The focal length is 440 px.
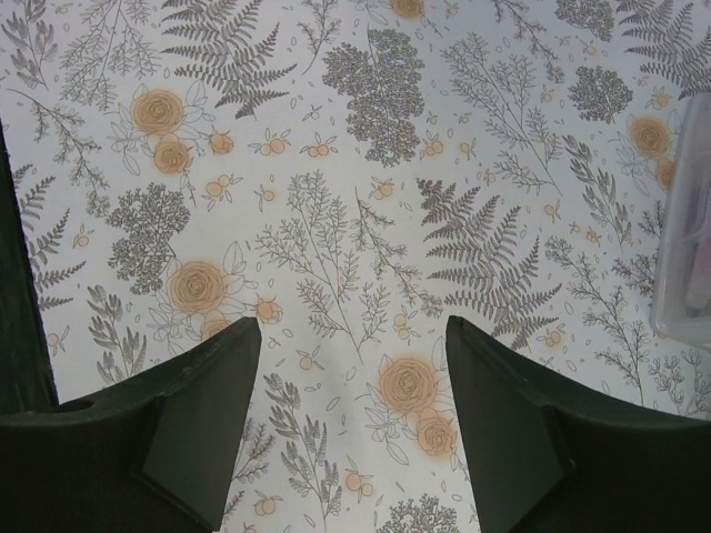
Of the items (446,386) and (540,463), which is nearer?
(540,463)

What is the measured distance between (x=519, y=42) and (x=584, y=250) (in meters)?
0.20

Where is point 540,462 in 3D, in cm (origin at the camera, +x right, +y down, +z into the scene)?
(3.2, 3.3, 7.4)

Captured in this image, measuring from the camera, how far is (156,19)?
1.191ft

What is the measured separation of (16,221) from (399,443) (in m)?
0.32

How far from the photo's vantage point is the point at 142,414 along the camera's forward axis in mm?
70

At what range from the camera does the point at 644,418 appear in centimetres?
6.6

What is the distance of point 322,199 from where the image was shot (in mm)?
346

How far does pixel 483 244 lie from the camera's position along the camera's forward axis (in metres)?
0.35

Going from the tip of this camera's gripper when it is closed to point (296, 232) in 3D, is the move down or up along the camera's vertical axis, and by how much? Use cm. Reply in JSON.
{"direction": "up", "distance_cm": 4.9}

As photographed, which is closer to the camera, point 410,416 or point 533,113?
point 410,416

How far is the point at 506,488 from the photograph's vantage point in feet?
0.30

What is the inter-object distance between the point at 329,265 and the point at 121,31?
0.26m

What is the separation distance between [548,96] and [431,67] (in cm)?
10.9

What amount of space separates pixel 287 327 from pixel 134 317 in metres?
0.11

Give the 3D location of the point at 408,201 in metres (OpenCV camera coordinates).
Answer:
(0.042, -0.056, 0.353)

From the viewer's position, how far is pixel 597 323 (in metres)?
0.35

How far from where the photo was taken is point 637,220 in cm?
37.3

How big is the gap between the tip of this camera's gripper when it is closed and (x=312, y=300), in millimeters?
182

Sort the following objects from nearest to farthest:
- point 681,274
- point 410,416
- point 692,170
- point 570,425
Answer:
point 570,425
point 410,416
point 681,274
point 692,170

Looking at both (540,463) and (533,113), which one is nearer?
(540,463)

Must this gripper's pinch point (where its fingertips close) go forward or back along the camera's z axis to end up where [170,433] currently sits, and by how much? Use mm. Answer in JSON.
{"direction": "back", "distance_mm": 70}

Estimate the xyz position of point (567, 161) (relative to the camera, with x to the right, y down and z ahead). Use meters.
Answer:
(0.184, -0.096, 0.377)

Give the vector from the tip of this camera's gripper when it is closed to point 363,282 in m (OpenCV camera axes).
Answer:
(0.007, -0.011, 0.186)

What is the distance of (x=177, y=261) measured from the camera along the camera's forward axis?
1.061ft

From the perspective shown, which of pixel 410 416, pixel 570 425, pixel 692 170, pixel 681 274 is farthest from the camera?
pixel 692 170

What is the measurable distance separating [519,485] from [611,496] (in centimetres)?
2.9
